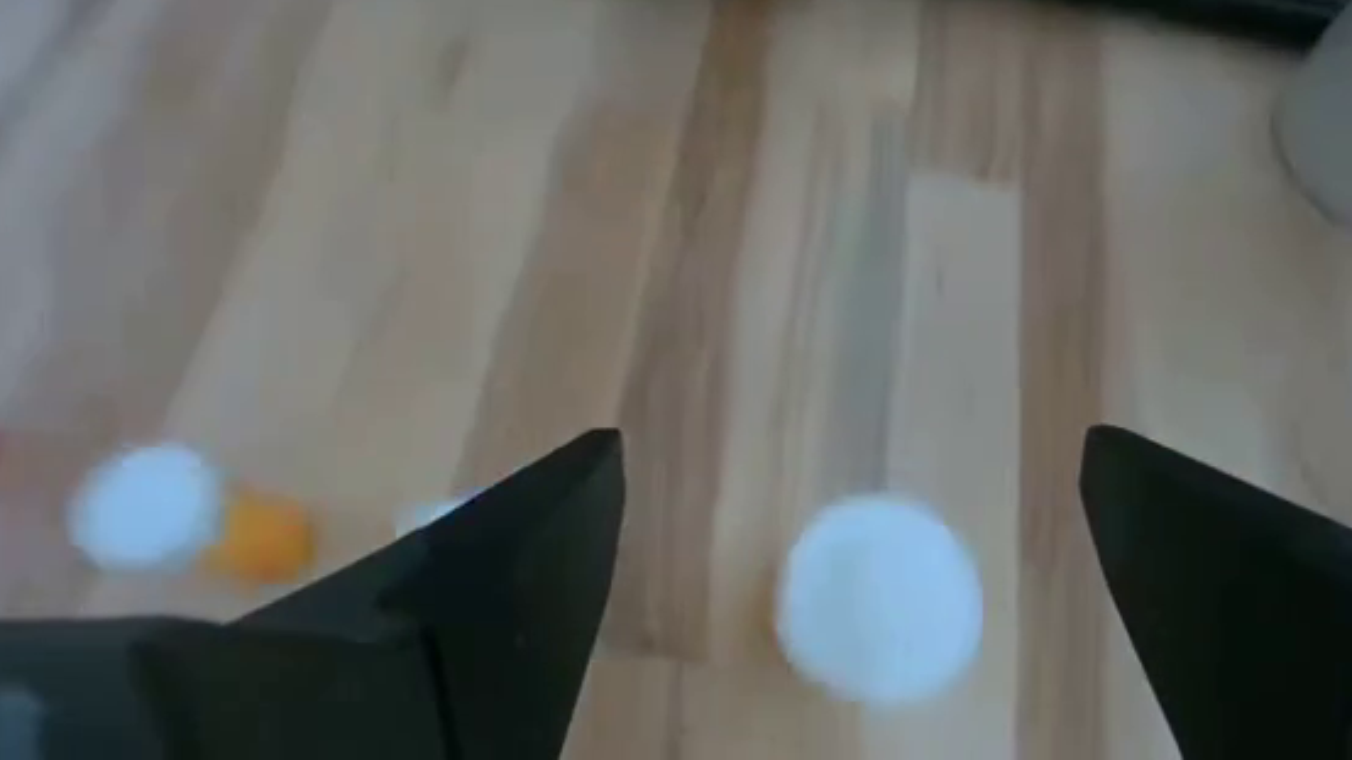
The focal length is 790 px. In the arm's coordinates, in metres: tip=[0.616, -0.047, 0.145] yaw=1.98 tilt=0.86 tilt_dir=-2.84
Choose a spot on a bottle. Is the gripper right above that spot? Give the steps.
Bottle: pixel (876, 592)
Where the gripper would land: (728, 613)
Offset right in the image ≈ 0.025 m
Offset up in the image ≈ -0.004 m
Image right, in the arm's axes = (cos(yaw), sin(yaw)) = (cos(1.98), sin(1.98)) = (-0.398, 0.917)
Image up, in the arm's axes = (-sin(yaw), cos(yaw)) = (-0.917, -0.398)
Move = offset right * image right + offset up * image up = 0.025 * (-0.398, 0.917) + (-0.004) * (-0.917, -0.398) = (-0.006, 0.025) m
Goal = tip + move = (0.616, -0.047) + (-0.006, 0.025) = (0.610, -0.022) m
Length of the move = sqrt((-0.006)^2 + 0.025^2) = 0.026 m
Lined up (within 0.02 m)? 0.026 >= 0.02, so no
